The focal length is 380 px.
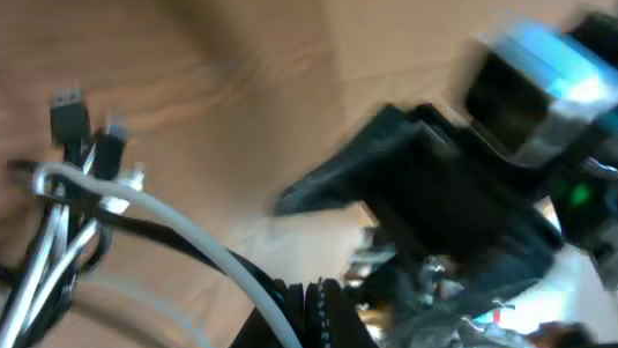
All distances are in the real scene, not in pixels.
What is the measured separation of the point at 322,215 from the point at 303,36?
356 mm

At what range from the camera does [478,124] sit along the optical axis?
0.540 feet

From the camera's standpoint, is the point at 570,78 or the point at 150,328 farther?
the point at 150,328

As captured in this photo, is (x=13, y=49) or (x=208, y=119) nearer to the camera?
(x=13, y=49)

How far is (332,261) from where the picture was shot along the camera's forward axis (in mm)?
793

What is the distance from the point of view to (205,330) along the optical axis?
0.40 m

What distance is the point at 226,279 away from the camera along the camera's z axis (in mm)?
448

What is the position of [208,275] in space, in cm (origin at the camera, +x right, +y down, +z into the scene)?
(-11.1, 11.2, 41.6)

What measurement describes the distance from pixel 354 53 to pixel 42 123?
74.0 cm

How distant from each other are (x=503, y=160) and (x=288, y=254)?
46.5 cm

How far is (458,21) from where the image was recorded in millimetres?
802

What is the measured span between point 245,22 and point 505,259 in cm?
47.8

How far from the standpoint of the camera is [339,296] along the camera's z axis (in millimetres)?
81

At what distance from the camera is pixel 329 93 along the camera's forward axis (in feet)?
2.83

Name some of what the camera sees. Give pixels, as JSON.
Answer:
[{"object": "white cable", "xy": [188, 236]}, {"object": "black cable", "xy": [44, 319]}]

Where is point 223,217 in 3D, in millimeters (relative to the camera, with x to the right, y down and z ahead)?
(-102, 52, 448)

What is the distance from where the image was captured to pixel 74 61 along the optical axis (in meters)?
0.28

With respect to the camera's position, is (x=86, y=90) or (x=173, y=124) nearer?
(x=86, y=90)
